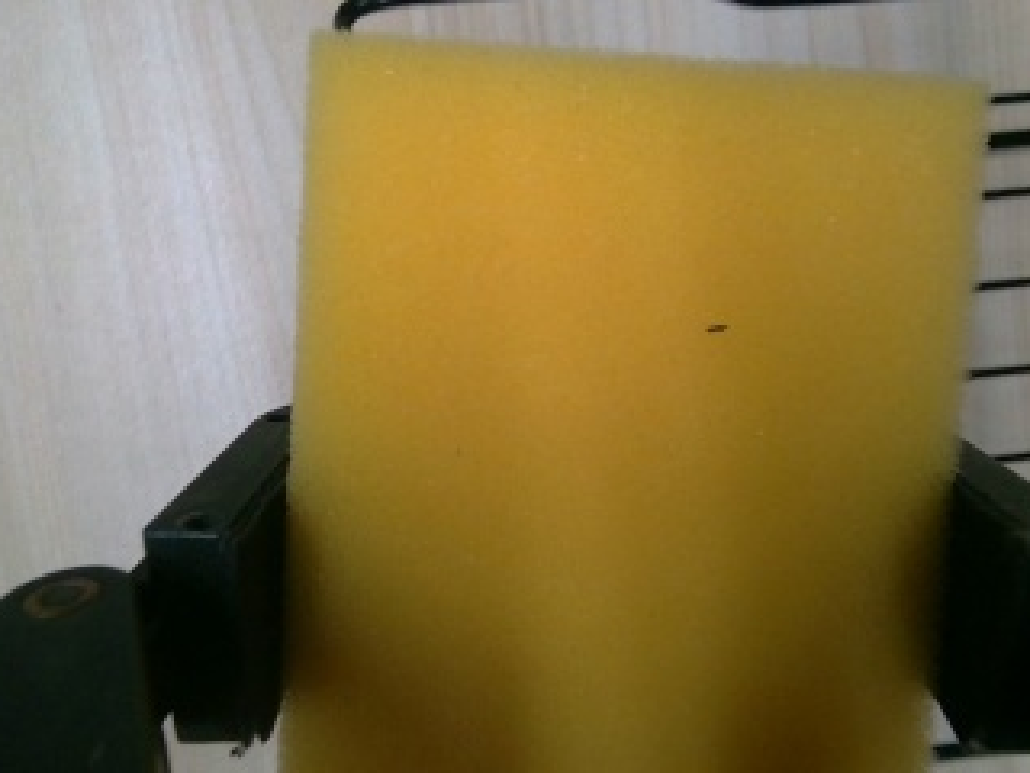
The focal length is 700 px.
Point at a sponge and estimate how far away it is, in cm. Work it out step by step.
Pixel: (626, 400)
Edge pixels: (295, 402), (954, 441)
Size in pixels = √((954 - 295)² + (441 - 402)²) = 660 px
Physical size ≈ 6.2 cm
Depth = focal length × physical size / size in pixels = 700 × 6.2 / 660 = 6.6 cm
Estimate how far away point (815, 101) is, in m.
0.061
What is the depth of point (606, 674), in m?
0.063
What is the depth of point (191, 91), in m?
0.164
